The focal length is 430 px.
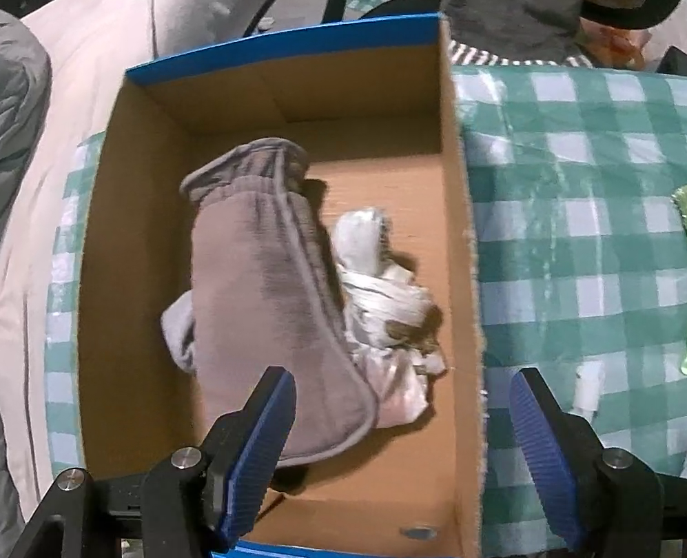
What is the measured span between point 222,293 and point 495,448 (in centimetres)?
20.9

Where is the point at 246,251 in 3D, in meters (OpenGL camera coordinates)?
(-0.059, 0.016, -0.252)

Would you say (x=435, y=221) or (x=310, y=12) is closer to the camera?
(x=435, y=221)

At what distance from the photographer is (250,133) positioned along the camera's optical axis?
1.118ft

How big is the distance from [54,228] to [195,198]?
65.7 cm

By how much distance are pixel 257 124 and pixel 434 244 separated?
0.581 feet

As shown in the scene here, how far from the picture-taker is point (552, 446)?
7.8 cm

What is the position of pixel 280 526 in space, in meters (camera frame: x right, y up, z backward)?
(-0.043, -0.153, -0.230)

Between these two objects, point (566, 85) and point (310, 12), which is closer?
point (566, 85)

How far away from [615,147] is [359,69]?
0.697 feet

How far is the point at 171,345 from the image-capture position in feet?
0.922

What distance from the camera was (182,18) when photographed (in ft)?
2.666

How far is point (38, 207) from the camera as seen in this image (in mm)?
732

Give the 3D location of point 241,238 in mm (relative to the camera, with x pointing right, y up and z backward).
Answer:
(-63, 25, -254)

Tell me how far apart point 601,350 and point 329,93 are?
27.4 centimetres

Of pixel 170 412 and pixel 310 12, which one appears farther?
pixel 310 12

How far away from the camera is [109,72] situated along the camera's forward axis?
747mm

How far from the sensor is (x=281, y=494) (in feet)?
0.936

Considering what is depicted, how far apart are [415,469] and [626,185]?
0.884ft

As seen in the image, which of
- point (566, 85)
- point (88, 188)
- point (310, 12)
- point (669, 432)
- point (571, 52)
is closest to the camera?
point (669, 432)

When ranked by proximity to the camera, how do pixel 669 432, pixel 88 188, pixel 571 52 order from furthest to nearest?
pixel 571 52 → pixel 88 188 → pixel 669 432

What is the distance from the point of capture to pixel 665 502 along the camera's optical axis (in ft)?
0.187

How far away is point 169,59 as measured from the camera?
24.4cm
